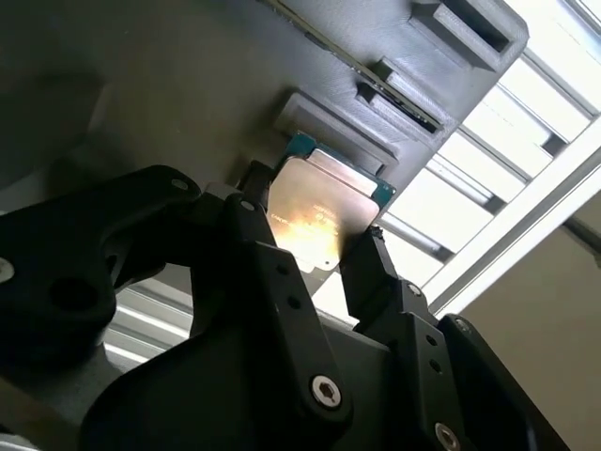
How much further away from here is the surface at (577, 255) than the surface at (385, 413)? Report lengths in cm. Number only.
37.6
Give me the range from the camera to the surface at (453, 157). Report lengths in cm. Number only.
18.9
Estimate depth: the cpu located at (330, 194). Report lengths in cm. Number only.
13.9
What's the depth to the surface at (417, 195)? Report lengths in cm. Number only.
19.9
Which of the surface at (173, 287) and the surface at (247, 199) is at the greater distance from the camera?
surface at (173, 287)
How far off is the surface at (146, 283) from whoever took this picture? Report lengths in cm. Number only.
22.2
